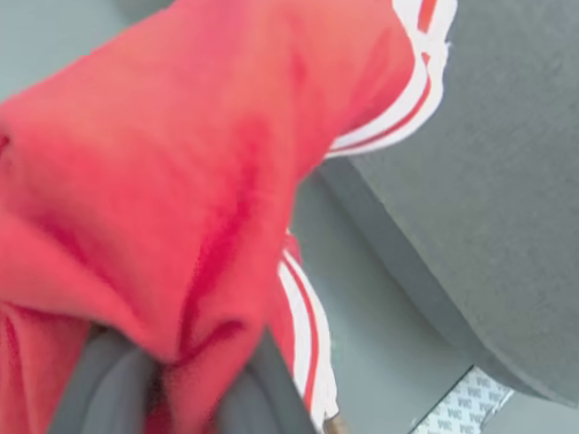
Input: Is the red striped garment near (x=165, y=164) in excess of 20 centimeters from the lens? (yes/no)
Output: no
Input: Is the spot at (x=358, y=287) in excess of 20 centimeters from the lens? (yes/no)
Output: yes
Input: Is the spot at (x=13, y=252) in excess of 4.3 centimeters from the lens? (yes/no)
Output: yes
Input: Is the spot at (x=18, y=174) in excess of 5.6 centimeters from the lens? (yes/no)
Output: yes
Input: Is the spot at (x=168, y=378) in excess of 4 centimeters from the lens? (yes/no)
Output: yes
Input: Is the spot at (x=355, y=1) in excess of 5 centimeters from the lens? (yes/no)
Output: yes
